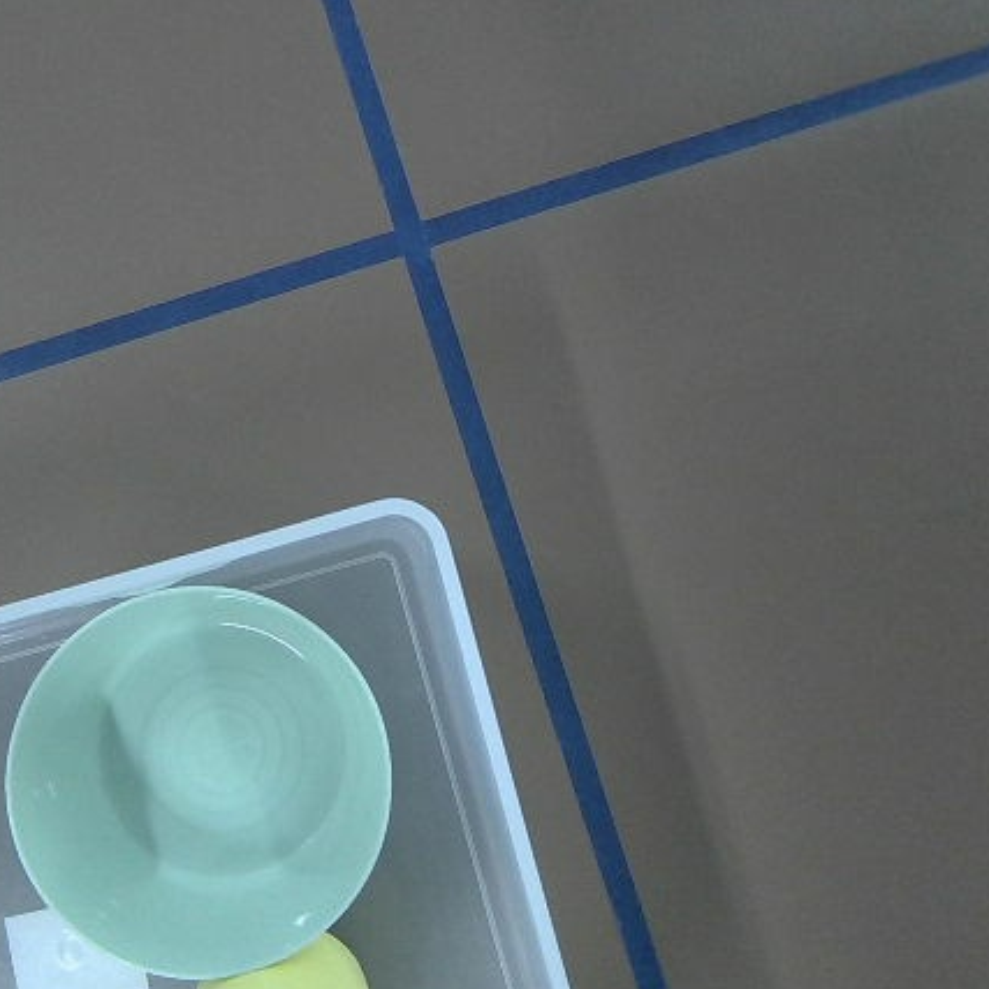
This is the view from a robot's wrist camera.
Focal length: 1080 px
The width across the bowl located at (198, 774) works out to 126 millimeters.
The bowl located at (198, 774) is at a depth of 375 millimeters.
